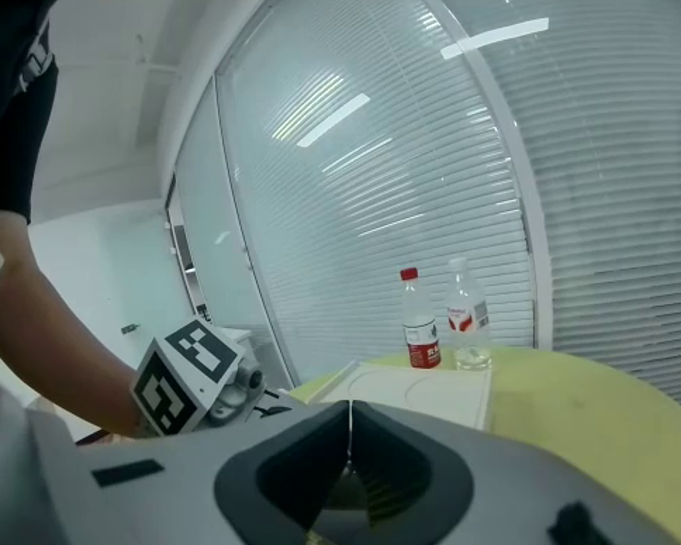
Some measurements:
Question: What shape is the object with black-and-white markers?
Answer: It is shaped like a cube.

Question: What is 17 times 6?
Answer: It's 102

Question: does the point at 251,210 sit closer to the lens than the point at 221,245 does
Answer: yes

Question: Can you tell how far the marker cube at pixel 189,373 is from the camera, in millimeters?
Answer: 119 mm

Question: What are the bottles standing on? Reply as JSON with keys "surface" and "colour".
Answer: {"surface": "table", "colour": "yellow-green"}

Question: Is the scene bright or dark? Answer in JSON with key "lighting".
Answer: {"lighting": "bright"}

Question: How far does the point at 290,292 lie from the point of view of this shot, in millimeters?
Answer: 914 mm

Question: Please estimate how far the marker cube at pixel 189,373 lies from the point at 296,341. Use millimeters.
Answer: 909 mm

